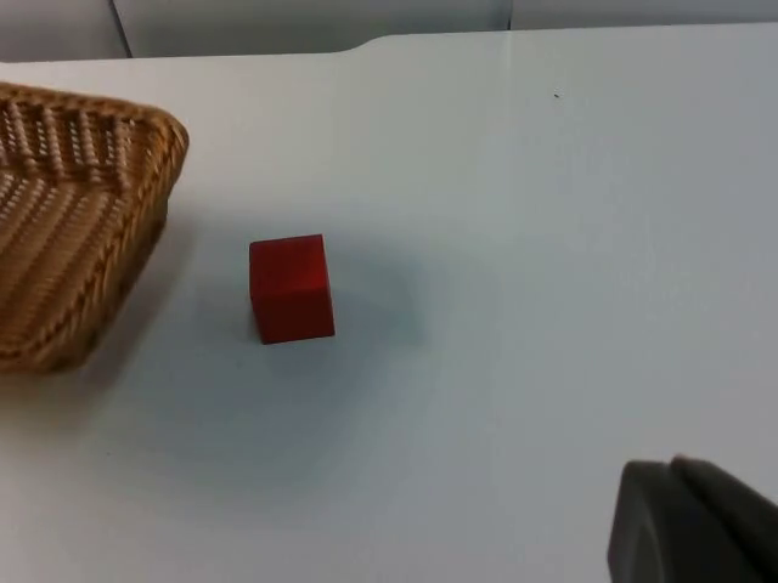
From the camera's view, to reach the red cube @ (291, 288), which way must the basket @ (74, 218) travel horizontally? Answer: Right.
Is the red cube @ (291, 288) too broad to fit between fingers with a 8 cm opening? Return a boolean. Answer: False
